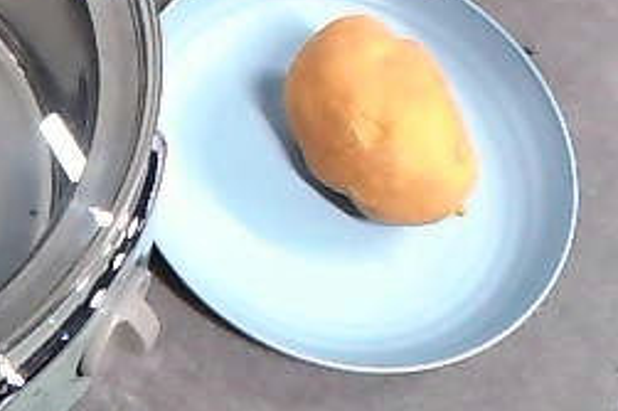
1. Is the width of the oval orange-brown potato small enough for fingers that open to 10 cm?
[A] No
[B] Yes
[B]
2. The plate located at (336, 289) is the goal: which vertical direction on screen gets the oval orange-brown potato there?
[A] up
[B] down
[B]
